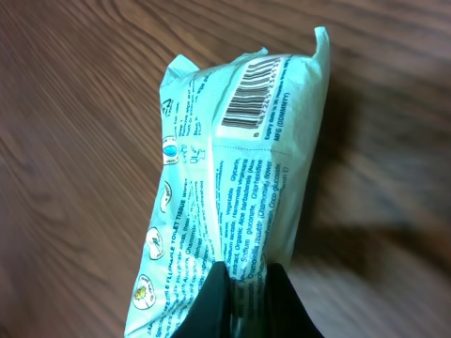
The small teal packet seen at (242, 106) — how far ahead of the fingertips along the approach axis (mm)? 19 mm
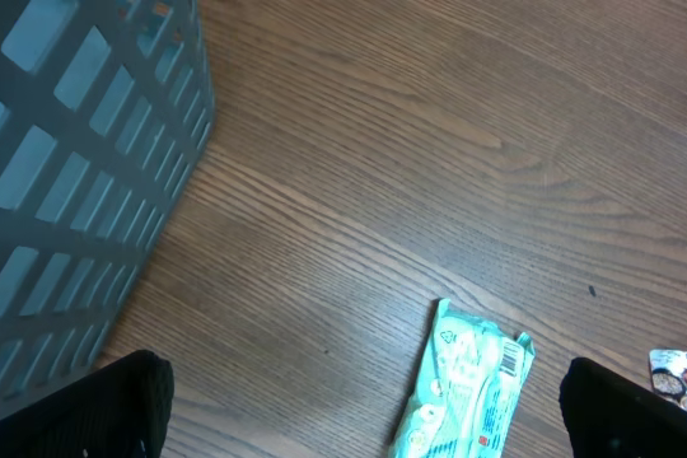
The small teal packet seen at (475, 368) — how far ahead of the fingertips along the approach axis (mm)? 149 mm
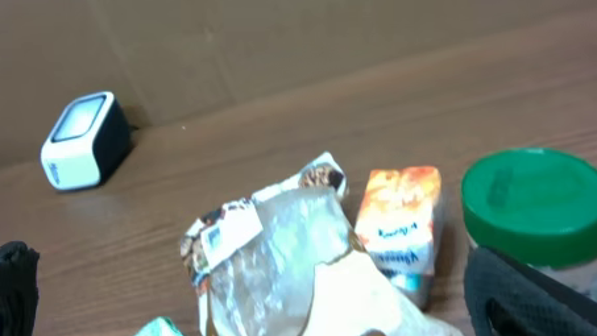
The jar — how far ahead of the fingertips along the approach axis (mm)? 98 mm
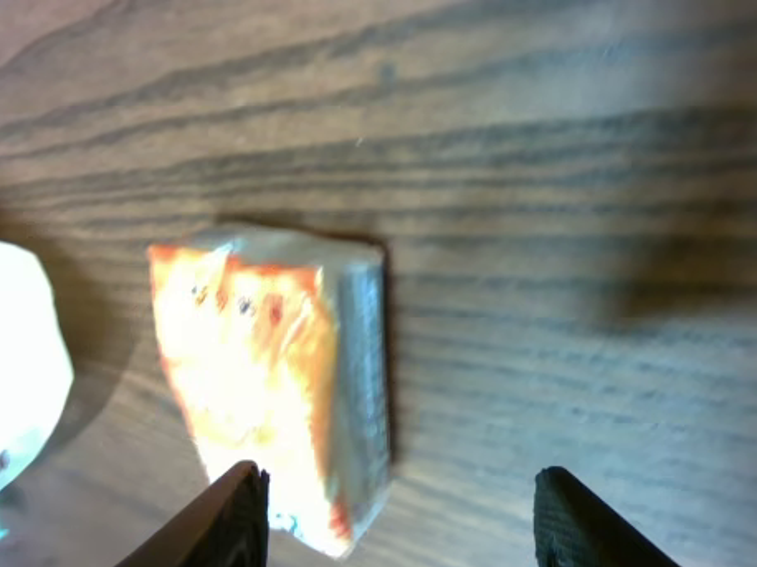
The crinkly white-and-orange plastic packet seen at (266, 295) — how far ahead of the fingertips along the approach axis (mm)? 29 mm
